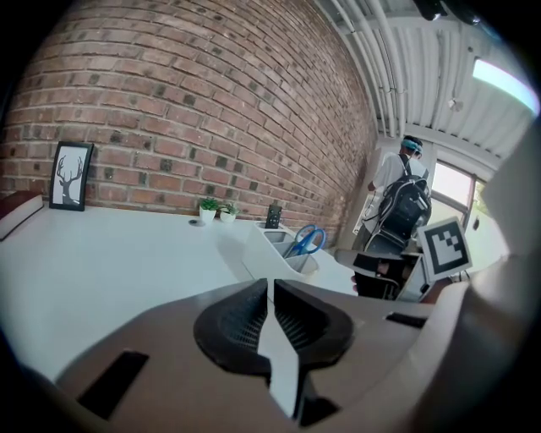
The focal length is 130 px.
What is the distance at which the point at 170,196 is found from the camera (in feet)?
1.291

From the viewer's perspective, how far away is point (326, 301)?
6.3 centimetres

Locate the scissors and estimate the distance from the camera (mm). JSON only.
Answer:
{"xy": [306, 239], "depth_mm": 274}

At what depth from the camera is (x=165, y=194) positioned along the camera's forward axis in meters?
0.379

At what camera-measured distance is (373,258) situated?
0.465 feet

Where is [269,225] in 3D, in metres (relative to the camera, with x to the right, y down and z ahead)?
(-0.002, 0.022, 0.320)

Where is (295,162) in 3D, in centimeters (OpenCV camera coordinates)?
(15.3, -32.3, 72.3)

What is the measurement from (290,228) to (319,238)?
63.1 centimetres

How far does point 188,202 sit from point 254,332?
0.499 metres

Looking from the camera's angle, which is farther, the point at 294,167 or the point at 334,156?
the point at 334,156

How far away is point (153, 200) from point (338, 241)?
2.312 metres

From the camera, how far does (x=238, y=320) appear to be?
0.064 m

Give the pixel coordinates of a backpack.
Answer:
(402, 202)

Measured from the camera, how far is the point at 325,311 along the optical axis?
5.5cm

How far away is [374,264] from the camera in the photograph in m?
0.138

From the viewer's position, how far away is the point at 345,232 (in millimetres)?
1855

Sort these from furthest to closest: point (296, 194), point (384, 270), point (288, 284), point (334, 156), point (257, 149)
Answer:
1. point (334, 156)
2. point (296, 194)
3. point (257, 149)
4. point (384, 270)
5. point (288, 284)

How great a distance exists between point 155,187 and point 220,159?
0.261 metres

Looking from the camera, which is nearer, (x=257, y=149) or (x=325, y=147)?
(x=257, y=149)
